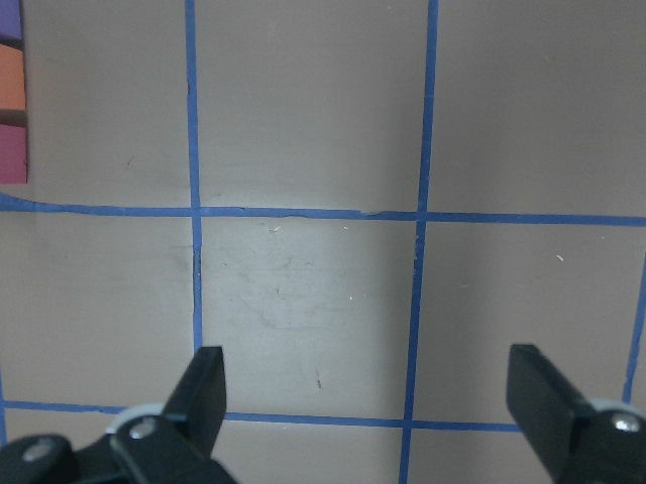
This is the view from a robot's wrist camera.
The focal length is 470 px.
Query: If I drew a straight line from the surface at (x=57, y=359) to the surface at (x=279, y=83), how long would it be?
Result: 0.401 m
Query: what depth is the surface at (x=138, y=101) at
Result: 0.486 m
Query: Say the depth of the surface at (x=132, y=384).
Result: 0.544 m
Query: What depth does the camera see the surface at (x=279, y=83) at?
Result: 0.477 m
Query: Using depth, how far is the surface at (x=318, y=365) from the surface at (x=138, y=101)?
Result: 0.341 m
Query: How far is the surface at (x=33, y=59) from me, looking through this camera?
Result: 0.483 m
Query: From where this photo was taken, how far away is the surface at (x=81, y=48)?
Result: 0.479 m
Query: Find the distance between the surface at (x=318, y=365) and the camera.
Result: 0.530 m
